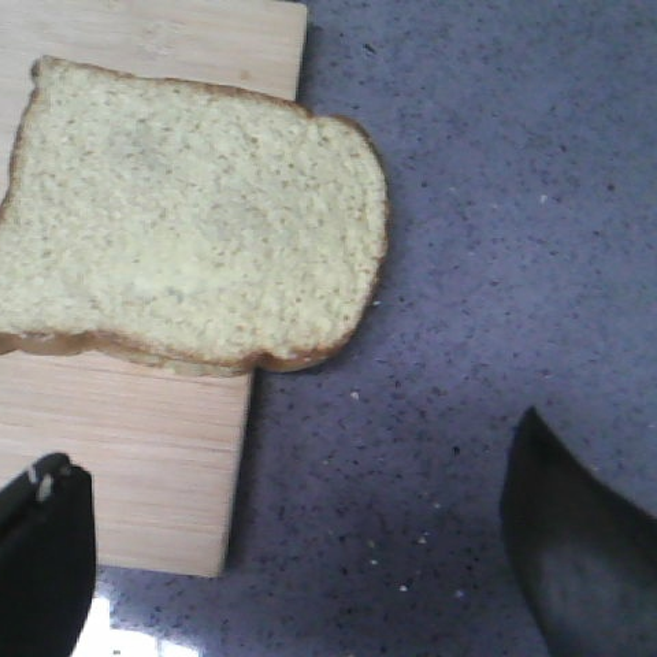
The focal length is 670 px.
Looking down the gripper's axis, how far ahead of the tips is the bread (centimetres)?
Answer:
roughly 14.5 cm
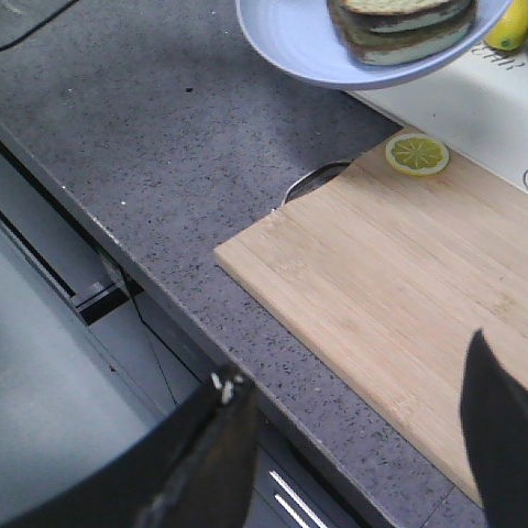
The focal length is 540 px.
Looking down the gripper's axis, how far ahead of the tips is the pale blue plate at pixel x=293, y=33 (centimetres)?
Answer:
roughly 39.8 cm
